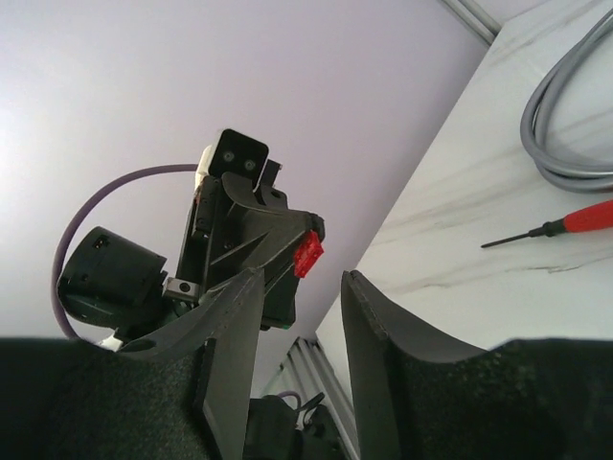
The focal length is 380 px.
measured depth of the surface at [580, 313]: 320mm
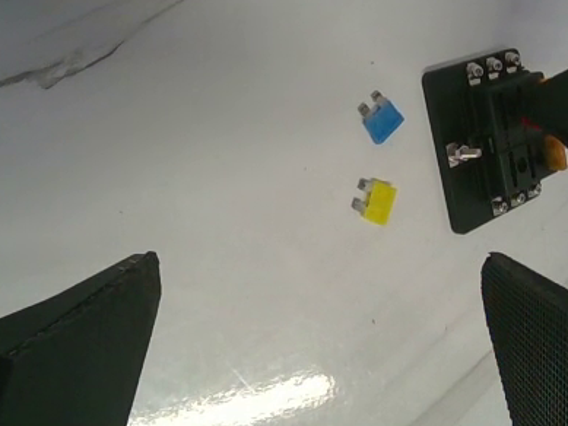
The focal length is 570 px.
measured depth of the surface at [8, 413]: 87mm
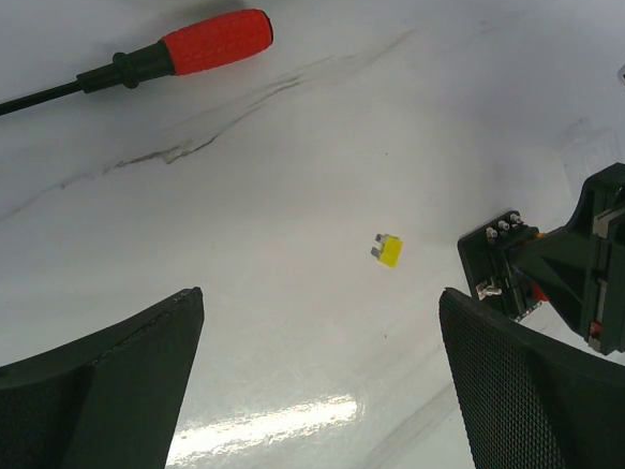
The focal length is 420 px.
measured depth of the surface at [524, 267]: 281mm
